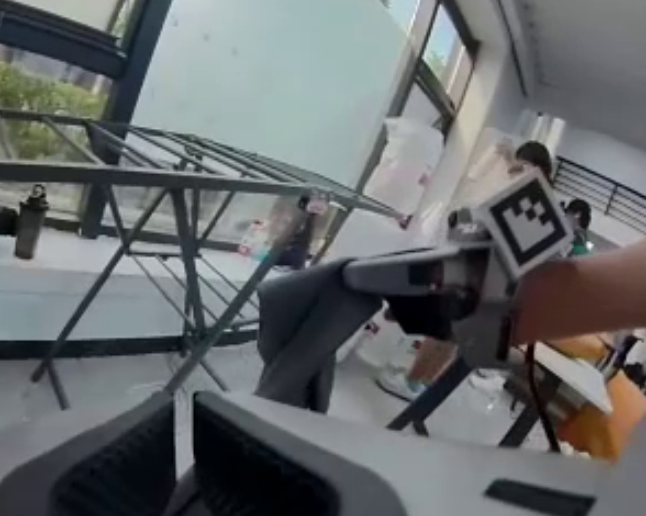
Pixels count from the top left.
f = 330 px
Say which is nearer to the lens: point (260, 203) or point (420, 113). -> point (260, 203)
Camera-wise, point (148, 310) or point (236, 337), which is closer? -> Closer: point (148, 310)
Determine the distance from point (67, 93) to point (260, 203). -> Roughly 1.1 meters.
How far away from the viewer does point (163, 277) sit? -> It's about 1.1 meters away.
